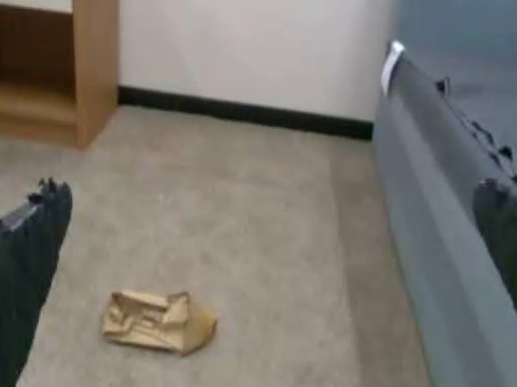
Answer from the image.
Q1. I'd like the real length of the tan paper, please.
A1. About 18.1 cm, I think.

